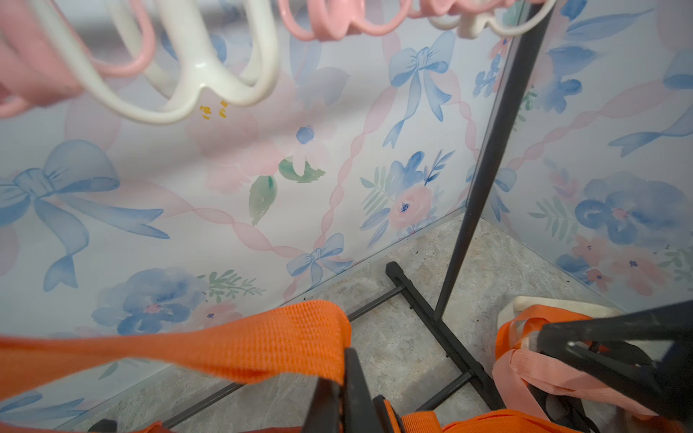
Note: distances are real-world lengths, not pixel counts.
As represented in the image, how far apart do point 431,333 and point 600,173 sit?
0.44 metres

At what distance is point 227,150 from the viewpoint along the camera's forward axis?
34.7 centimetres

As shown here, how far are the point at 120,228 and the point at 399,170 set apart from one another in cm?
49.1

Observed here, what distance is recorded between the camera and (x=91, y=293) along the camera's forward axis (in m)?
0.35

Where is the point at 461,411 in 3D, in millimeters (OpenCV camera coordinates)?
(192, 286, 385)

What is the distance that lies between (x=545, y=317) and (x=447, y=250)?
0.767 ft

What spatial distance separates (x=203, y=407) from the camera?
412 millimetres

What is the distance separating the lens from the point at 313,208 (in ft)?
1.56

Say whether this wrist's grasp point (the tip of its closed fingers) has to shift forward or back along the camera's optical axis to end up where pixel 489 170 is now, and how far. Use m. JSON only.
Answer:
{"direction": "forward", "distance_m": 0.170}

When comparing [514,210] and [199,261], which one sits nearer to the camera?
[199,261]

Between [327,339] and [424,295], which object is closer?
[327,339]

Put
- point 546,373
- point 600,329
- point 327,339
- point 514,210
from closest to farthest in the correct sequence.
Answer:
point 327,339 → point 600,329 → point 546,373 → point 514,210

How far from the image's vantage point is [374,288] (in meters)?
0.56

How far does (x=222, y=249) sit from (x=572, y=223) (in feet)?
2.43

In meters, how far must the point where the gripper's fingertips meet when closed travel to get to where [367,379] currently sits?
0.40

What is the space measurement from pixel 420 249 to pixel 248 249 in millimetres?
416

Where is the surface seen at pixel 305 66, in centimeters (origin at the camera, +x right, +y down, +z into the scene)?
(-5.0, -20.3, 34.1)

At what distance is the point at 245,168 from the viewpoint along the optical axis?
372 millimetres

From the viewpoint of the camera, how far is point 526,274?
0.55 meters

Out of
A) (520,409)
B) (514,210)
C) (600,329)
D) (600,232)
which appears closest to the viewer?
(600,329)

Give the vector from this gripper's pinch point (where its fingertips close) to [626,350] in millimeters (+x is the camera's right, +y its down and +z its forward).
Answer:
(165, 20, 45)

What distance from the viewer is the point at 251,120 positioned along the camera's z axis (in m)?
0.34

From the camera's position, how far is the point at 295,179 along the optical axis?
0.42m

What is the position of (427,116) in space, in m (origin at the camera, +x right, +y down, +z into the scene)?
(0.177, -0.199, 0.497)

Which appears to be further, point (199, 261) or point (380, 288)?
point (380, 288)

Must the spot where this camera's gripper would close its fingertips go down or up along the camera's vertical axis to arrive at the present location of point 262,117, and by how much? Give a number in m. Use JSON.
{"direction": "up", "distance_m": 0.189}

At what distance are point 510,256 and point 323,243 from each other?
1.489 ft
